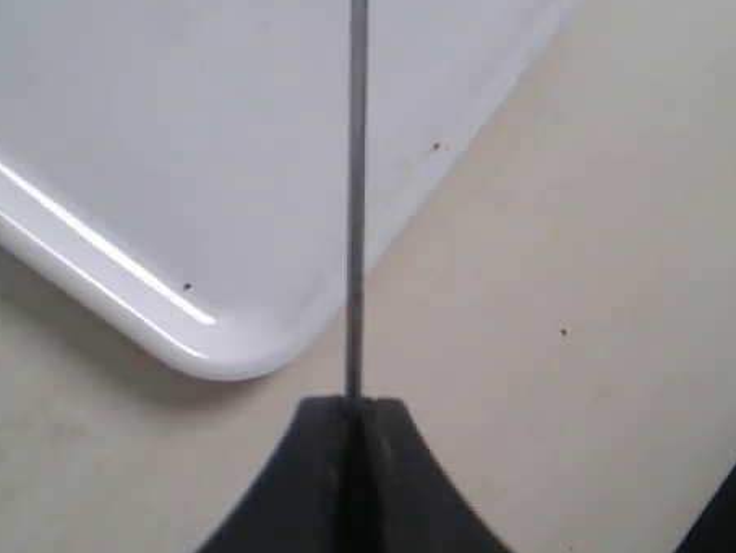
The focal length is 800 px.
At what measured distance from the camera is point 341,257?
0.243m

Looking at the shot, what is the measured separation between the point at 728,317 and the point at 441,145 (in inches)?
5.09

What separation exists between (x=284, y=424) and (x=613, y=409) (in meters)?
0.116

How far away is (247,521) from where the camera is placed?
82 mm

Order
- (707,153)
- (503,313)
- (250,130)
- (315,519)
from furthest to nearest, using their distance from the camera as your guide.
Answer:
(707,153)
(503,313)
(250,130)
(315,519)

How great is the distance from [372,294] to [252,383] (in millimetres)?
46

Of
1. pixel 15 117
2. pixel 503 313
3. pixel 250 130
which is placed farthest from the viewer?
pixel 503 313

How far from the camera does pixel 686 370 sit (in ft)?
0.951

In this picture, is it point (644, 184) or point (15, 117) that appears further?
point (644, 184)

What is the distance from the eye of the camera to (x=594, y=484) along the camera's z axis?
0.281 m

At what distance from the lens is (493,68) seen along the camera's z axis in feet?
0.831

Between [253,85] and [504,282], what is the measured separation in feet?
0.339

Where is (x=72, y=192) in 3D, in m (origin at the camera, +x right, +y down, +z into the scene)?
(-0.082, -0.023, 0.218)

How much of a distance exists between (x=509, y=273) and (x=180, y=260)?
107mm

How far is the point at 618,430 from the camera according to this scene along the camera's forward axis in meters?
0.283

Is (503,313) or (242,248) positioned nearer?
(242,248)

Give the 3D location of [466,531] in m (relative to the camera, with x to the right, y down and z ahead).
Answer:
(0.010, 0.026, 0.083)

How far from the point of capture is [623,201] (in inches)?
10.87

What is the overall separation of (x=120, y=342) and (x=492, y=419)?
0.398 feet

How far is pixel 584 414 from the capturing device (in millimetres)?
278

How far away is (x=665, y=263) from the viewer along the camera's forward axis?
28.3cm

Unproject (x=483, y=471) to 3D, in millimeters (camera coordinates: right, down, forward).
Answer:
(38, 64, 267)

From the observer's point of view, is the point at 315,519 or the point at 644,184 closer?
the point at 315,519
